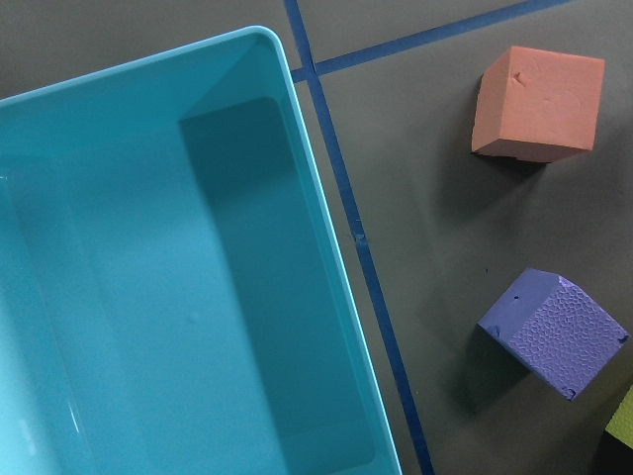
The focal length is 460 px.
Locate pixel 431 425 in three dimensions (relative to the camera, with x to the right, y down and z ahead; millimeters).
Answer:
(92, 149, 370)

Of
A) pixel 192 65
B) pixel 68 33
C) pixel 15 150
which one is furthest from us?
pixel 68 33

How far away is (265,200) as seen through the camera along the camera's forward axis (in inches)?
14.18

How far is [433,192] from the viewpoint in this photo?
36.2cm

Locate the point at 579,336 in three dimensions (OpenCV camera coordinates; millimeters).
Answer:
(177, 65, 309)

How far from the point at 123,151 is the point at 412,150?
0.226m

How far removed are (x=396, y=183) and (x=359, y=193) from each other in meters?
0.030

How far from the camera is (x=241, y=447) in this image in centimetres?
36.9

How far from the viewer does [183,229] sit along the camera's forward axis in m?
0.361

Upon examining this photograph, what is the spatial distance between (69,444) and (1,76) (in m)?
0.293

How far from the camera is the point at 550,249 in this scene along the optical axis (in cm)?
36.4

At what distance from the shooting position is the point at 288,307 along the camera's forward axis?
1.195 feet

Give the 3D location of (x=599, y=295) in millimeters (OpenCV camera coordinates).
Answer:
(226, 44, 366)

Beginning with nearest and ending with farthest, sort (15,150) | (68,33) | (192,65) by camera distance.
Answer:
(192,65) < (15,150) < (68,33)

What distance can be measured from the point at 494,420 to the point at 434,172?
20.4 centimetres

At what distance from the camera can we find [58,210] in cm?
35.9

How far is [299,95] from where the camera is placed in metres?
0.358

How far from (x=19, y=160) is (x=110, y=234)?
85mm

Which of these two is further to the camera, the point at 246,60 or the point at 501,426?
the point at 501,426

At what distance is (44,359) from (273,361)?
0.585 feet

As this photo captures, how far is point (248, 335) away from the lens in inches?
14.37

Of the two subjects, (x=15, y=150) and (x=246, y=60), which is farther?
(x=15, y=150)
